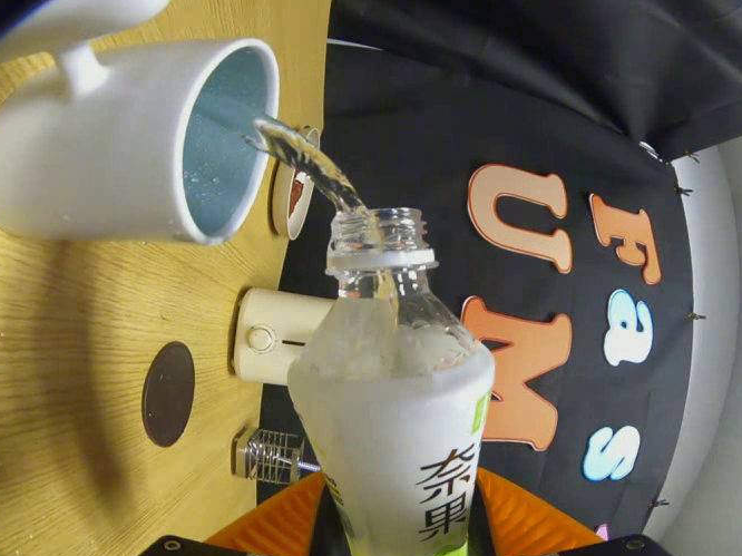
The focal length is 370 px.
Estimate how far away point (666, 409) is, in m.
1.023
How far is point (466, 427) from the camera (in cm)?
9.0
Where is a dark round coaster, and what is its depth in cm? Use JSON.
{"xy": [167, 399], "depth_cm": 22.2}
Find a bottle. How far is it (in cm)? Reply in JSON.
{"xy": [390, 371], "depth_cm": 8.5}
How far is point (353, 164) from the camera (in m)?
0.753
